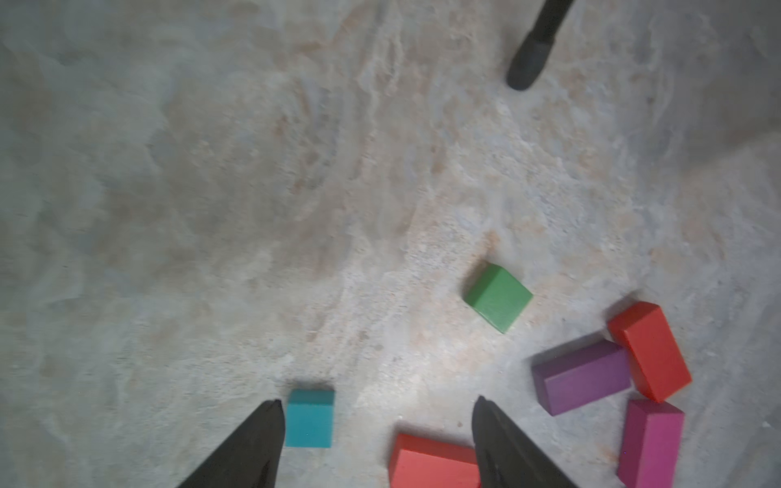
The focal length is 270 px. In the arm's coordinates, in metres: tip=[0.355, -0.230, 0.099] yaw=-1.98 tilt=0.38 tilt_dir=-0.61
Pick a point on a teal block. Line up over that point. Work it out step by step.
Teal block: pixel (310, 405)
Going straight down, the gripper lands at: (370, 324)
Error right in the picture: about -0.037 m
Error up in the picture: about -0.042 m
Picture right, in the arm's axes = (cos(yaw), sin(yaw)) = (cos(-1.98), sin(-1.98)) = (-0.398, -0.917)
Picture up, in the arm's axes = (-sin(yaw), cos(yaw)) = (0.917, -0.398)
Move = error right * picture right + error up * picture up = -0.037 * (-0.398, -0.917) + (-0.042) * (0.917, -0.398) = (-0.024, 0.051) m
New position = tip + move = (0.355, -0.230) + (-0.024, 0.051) = (0.331, -0.179) m
Length of the move = sqrt((-0.024)^2 + 0.051^2) = 0.056 m
Lined up to begin with (within 0.02 m)? 0.056 >= 0.02, so no
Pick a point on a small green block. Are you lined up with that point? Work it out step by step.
Small green block: pixel (497, 295)
Going straight down, the gripper lands at: (370, 324)
Error right in the picture: about 0.080 m
Error up in the picture: about 0.019 m
Picture right, in the arm's axes = (cos(yaw), sin(yaw)) = (cos(-1.98), sin(-1.98)) = (-0.398, -0.917)
Picture up, in the arm's axes = (-sin(yaw), cos(yaw)) = (0.917, -0.398)
Move = error right * picture right + error up * picture up = 0.080 * (-0.398, -0.917) + 0.019 * (0.917, -0.398) = (-0.014, -0.081) m
New position = tip + move = (0.355, -0.230) + (-0.014, -0.081) = (0.341, -0.311) m
Length of the move = sqrt((-0.014)^2 + (-0.081)^2) = 0.082 m
Lined up (within 0.02 m)? 0.082 >= 0.02, so no
